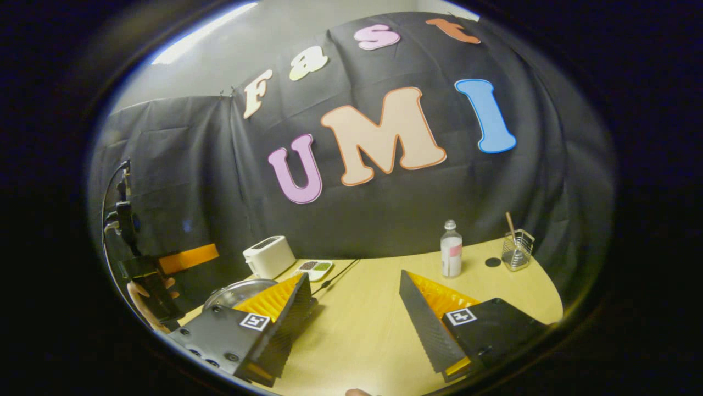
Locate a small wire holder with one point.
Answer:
[517,250]

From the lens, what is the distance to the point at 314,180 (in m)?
0.670

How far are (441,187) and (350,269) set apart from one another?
44.0 centimetres

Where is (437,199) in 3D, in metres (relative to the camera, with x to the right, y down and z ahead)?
(0.267, -0.012, 0.513)

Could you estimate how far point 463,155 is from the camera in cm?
44.8

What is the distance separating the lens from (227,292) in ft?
1.212

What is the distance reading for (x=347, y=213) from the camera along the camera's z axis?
25.65 inches

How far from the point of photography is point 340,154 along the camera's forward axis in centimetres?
60.2

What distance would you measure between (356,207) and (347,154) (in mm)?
214

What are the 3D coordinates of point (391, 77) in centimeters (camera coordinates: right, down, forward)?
(13.5, -49.4, 45.7)

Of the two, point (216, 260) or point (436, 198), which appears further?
point (216, 260)

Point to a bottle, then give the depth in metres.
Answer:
[451,249], 0.367 metres

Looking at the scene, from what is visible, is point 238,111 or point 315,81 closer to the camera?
point 315,81

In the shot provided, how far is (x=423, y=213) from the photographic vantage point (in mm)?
543

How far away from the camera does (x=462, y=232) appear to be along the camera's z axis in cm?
50.3

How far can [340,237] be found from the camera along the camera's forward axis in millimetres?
692

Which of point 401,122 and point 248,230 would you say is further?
point 248,230

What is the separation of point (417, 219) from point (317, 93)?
0.660 meters

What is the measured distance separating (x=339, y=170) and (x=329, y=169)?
0.128 feet
